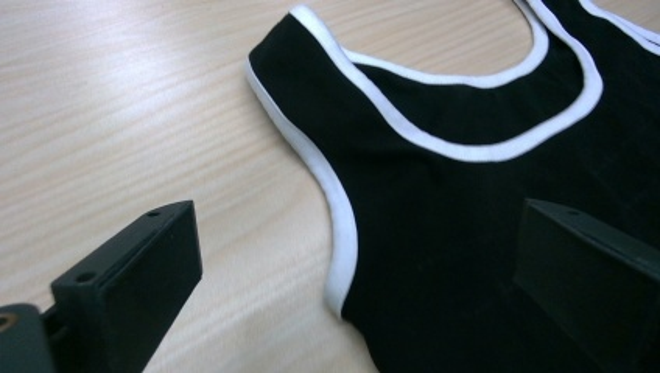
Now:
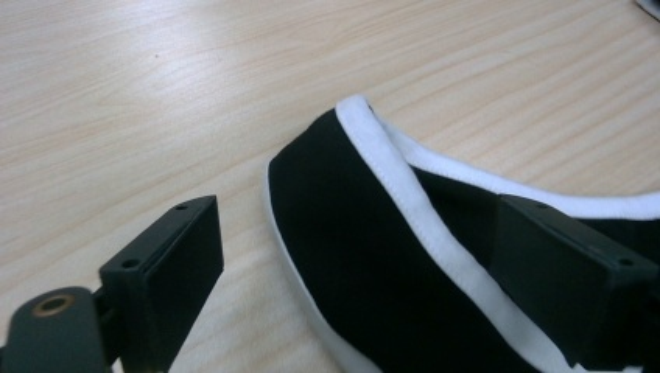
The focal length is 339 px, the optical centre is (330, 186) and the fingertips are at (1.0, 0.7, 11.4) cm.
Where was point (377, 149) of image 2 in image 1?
[328, 41]
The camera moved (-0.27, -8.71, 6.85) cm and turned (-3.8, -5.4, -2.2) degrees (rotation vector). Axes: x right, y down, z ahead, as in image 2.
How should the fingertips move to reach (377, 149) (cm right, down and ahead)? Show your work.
Same point in image 1: (328, 41)
Lens distortion: small
Corrected for the turn = (328, 41) rotated by (3.8, 5.4, 2.2) degrees = (367, 13)
Parallax in y = 13 - 149 = -136 px
Pixels from centre = 13 - 186 = -173 px
Depth = (focal length * move down - pixels from centre * move ahead) / parallax = (339 * (-8.71) - (-173) * 6.85) / (-136) = (-2952.69 - (-1185.05)) / (-136) = -1767.64 / (-136) = 13.0 cm
Right of the camera = (x - centre x) * depth / focal length = (377 - 330) * 13.0 / 339 = 1.8 cm
Down from the camera = (y - centre y) * depth / focal length = (149 - 186) * 13.0 / 339 = -1.4 cm
From the fingertips = (right, down, depth) - fingertips = (1.8, -1.4, 13.0) - (1.0, 0.7, 11.4) = (0.8, -2.1, 1.6) cm
Between the fingers? no
